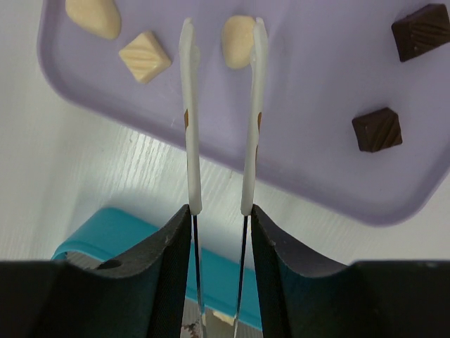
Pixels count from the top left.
in camera coordinates (x right, y down, z forward), what is the position of the dark square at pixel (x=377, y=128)? use m.
(0.107, -0.029, 0.189)
